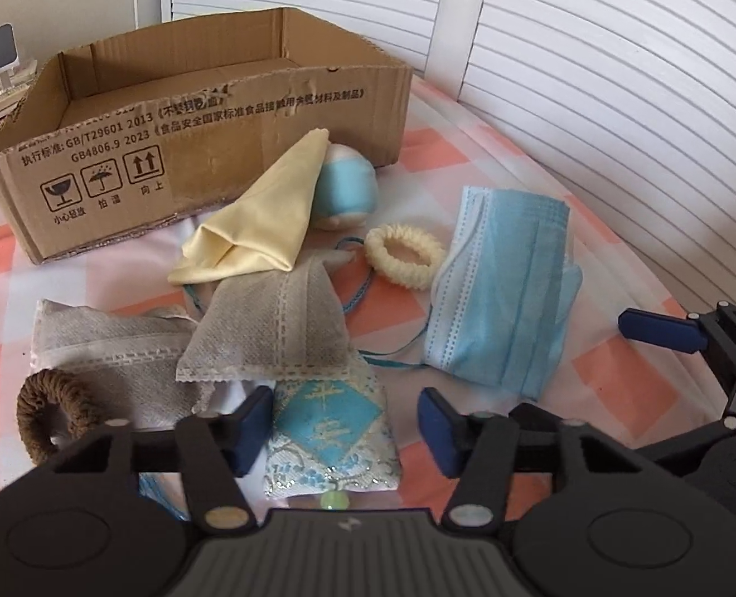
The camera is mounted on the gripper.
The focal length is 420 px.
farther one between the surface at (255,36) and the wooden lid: Not in this picture
distance from the surface at (644,260) to the surface at (610,210): 6.9cm
cream scrunchie in frame: Yes
the yellow cloth depth (from camera): 16.7cm
est. distance the surface at (144,371) to the blue face mask located at (507,291): 14.5cm
the surface at (89,109) / the surface at (520,154) distance: 39.3cm
blue plush ball position in the image: (348,185)
